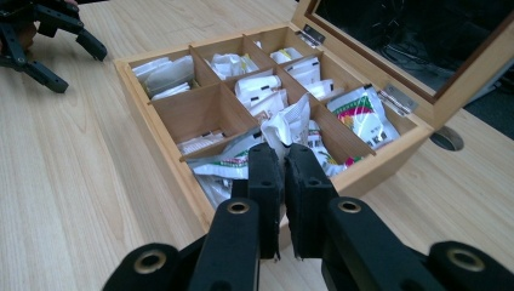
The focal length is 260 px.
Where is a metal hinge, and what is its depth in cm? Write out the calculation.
Pixel: (395, 100)
Edge pixels: (383, 89), (411, 110)
Apparent size = √((411 − 383)² + (110 − 89)²) = 35 px
Physical size ≈ 3.5 cm
Distance = focal length × physical size ÷ apparent size = 260 × 3.5 ÷ 35 = 26.0 cm
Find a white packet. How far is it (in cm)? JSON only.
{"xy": [358, 108], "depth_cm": 27.1}
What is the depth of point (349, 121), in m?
0.26
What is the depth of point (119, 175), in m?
0.27
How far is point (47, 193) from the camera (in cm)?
24.6
